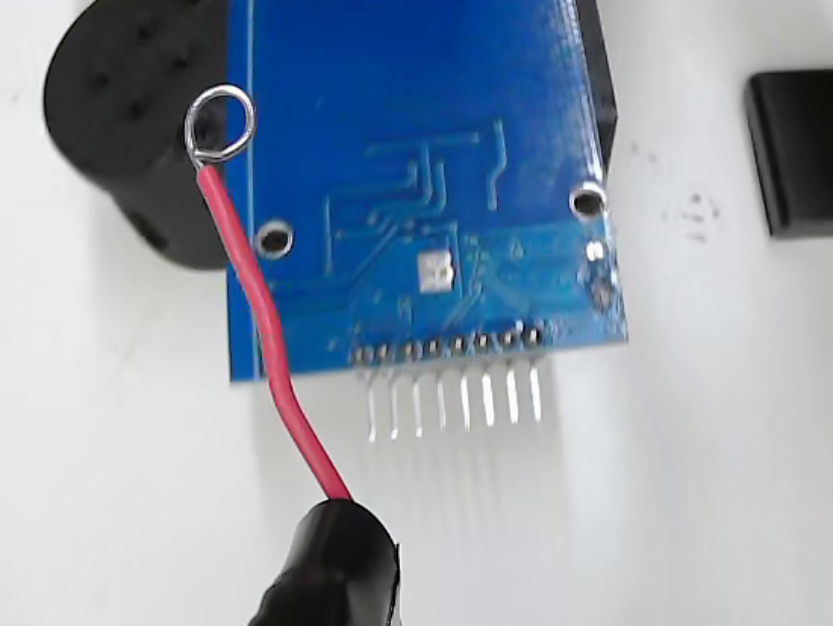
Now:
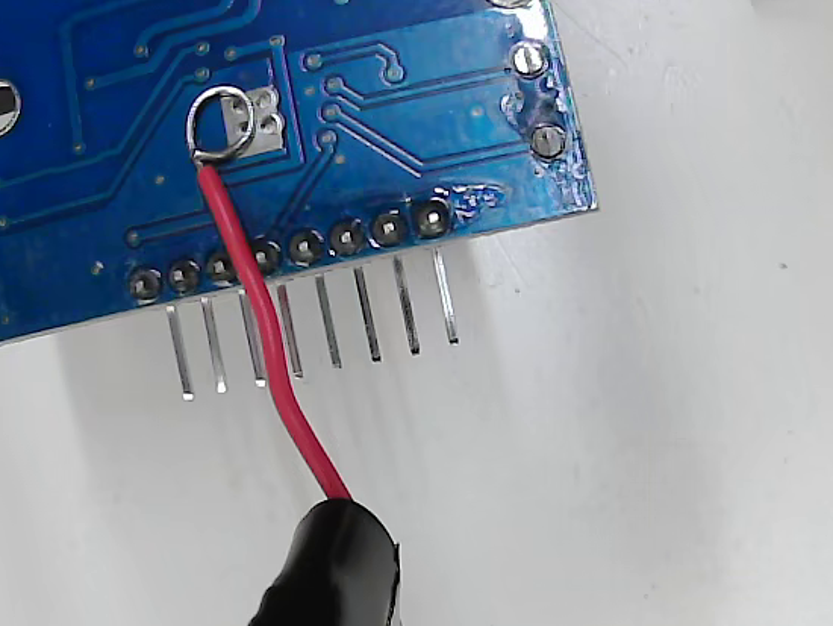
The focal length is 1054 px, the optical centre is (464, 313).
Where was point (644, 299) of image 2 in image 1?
[671, 448]
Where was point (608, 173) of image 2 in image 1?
[653, 360]
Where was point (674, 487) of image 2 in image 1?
[682, 582]
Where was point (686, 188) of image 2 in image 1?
[707, 374]
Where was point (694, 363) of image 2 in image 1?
[703, 495]
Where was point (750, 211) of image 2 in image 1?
[751, 392]
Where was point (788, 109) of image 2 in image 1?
[785, 322]
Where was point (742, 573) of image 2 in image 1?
out of view
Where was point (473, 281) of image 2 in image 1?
[554, 425]
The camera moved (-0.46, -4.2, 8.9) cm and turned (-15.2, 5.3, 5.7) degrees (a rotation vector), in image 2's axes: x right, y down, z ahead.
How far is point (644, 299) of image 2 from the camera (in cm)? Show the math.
In image 1: (671, 448)
Lens distortion: small
Without the rotation = (671, 448) rotated by (15.2, -5.3, -5.7) degrees = (570, 151)
Disparity in y = 151 - 299 = -148 px
Pixels from centre = 151 - 313 = -162 px
Depth = (focal length × move down - pixels from centre × move ahead) / disparity = (1054 × (-4.2) - (-162) × 8.9) / (-148) = (-4426.8 - (-1441.8)) / (-148) = -2985 / (-148) = 20.2 cm
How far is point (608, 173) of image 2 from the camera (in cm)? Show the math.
In image 1: (653, 360)
Lens distortion: small
Without the rotation = (653, 360) rotated by (15.2, -5.3, -5.7) degrees = (547, 63)
Disparity in y = 63 - 173 = -110 px
Pixels from centre = 63 - 313 = -250 px
Depth = (focal length × move down - pixels from centre × move ahead) / disparity = (1054 × (-4.2) - (-250) × 8.9) / (-110) = (-4426.8 - (-2225)) / (-110) = -2201.8 / (-110) = 20.0 cm
